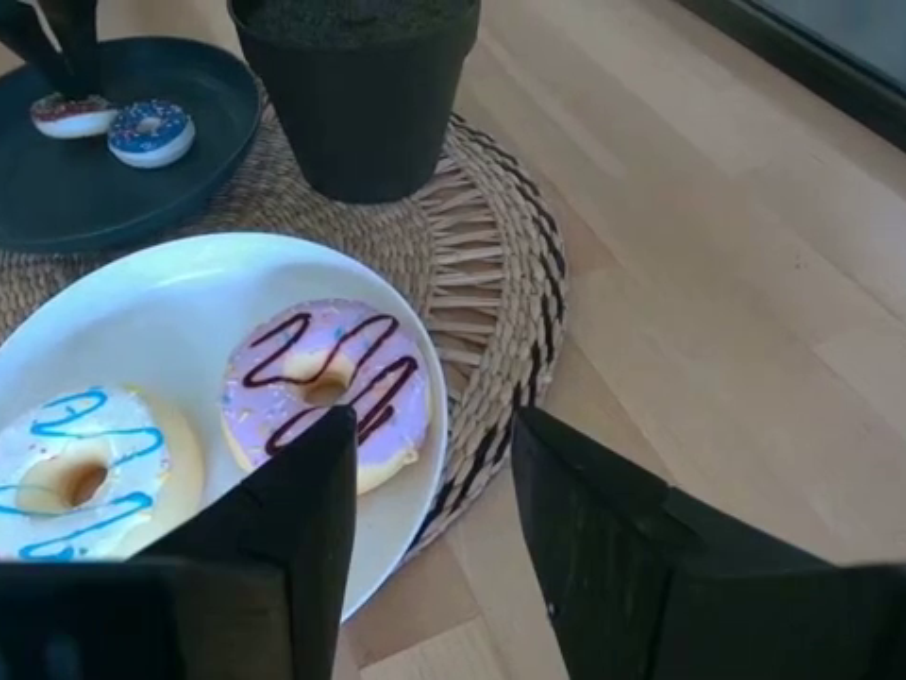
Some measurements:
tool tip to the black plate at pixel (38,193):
33.5cm
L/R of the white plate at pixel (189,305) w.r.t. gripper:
left
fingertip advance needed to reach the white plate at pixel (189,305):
18.6cm
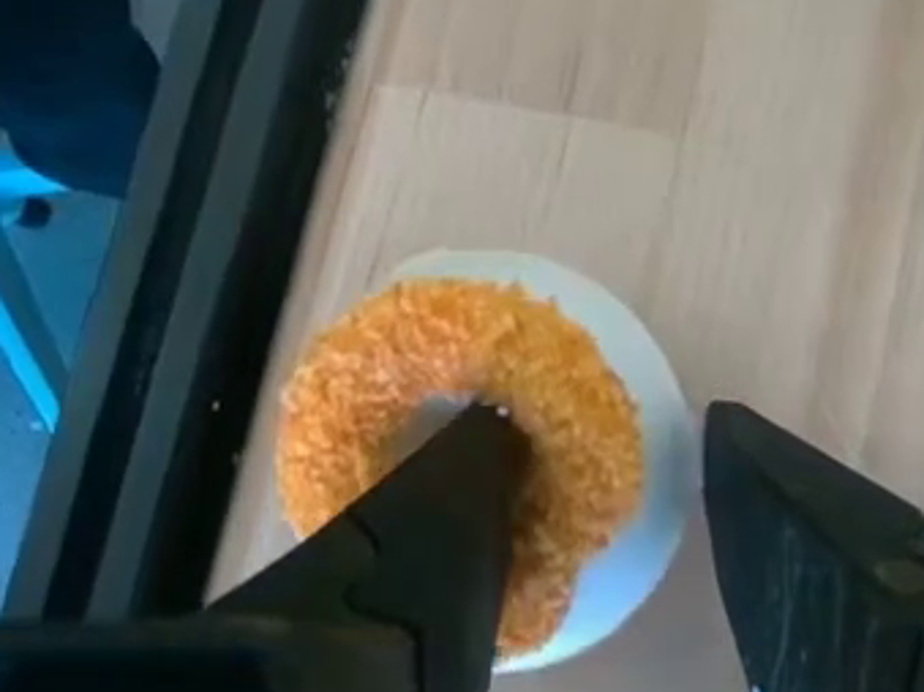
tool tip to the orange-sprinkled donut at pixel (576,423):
1.5cm
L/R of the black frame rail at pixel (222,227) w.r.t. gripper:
left
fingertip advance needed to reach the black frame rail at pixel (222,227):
2.8cm
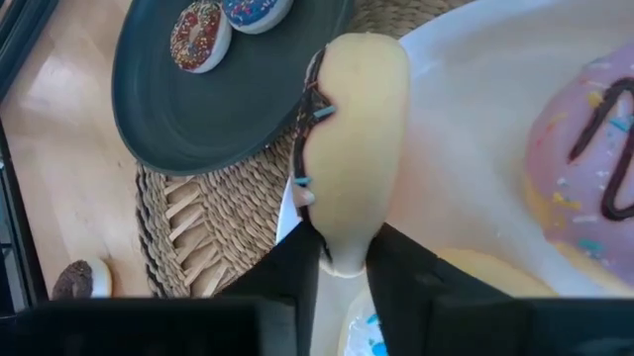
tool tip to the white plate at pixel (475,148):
6.7cm
